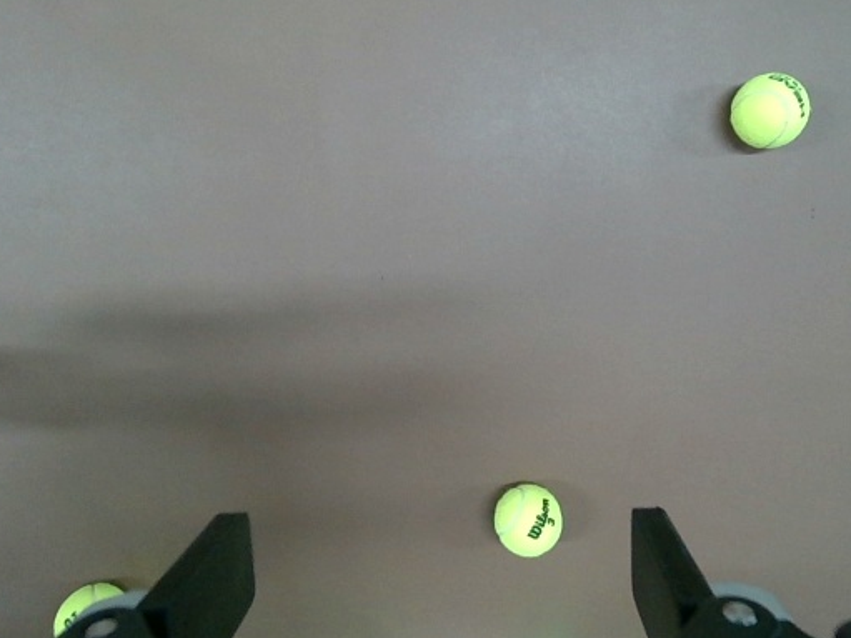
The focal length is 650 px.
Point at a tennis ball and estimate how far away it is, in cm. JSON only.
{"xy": [771, 105], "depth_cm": 56.0}
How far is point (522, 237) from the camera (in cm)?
63.8
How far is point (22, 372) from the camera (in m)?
0.659
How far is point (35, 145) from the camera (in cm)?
62.4
